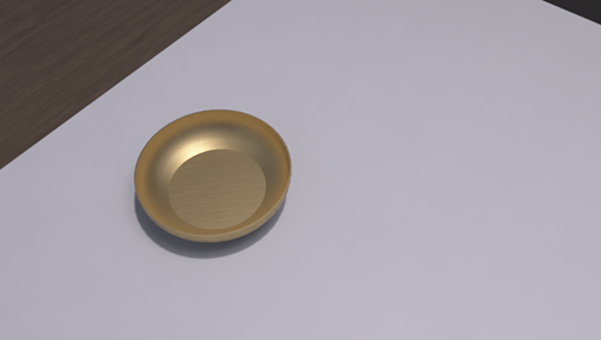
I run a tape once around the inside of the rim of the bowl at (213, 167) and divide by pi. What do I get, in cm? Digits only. 12.8
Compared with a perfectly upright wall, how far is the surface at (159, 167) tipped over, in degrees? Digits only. 52
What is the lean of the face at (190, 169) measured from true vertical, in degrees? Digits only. 90
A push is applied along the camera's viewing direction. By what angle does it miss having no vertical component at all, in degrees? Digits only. 54
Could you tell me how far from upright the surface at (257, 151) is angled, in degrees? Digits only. 59
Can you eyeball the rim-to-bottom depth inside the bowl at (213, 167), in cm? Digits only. 2.9
